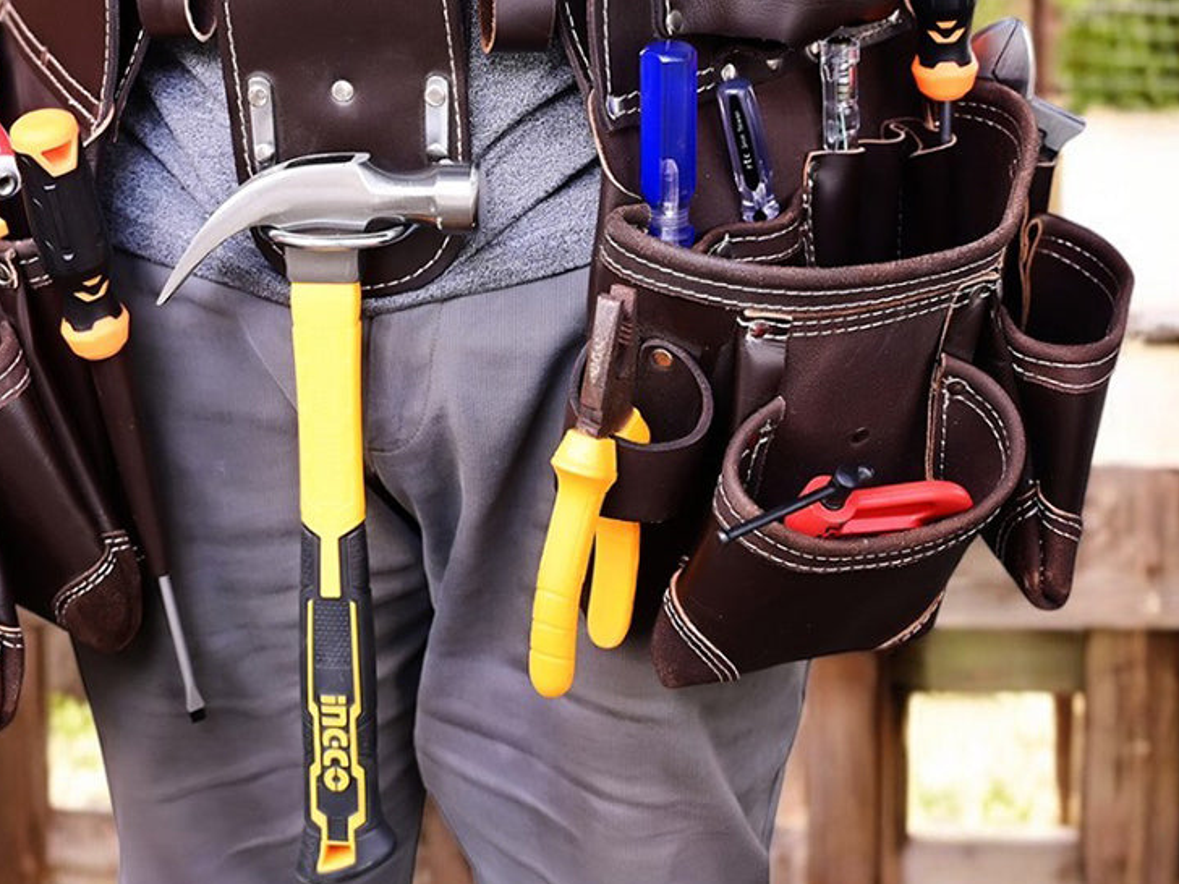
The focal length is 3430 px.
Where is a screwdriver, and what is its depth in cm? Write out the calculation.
Position in the image: (94, 327)
Endpoints: (41, 114), (200, 719)
Size in the image = sqrt((200 - 41)^2 + (719 - 114)^2) = 626 px
Actual size: about 27.9 cm
Depth = focal length * actual size / size in the image = 3430 * 27.9 / 626 = 152.9 cm
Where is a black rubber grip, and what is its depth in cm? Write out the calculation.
Position in the image: (340, 719)
Endpoints: (340, 541), (344, 876)
Size in the image = sqrt((344 - 340)^2 + (876 - 541)^2) = 335 px
Actual size: about 15.3 cm
Depth = focal length * actual size / size in the image = 3430 * 15.3 / 335 = 156.7 cm
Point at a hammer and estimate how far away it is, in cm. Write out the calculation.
Position in the image: (334, 462)
Endpoints: (334, 157), (339, 875)
Size in the image = sqrt((339 - 334)^2 + (875 - 157)^2) = 718 px
Actual size: about 32.1 cm
Depth = focal length * actual size / size in the image = 3430 * 32.1 / 718 = 153.3 cm
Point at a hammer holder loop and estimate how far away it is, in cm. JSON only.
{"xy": [342, 15], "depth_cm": 151.2}
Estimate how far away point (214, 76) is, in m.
1.559
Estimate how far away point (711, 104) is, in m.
1.506
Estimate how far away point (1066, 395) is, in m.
1.568
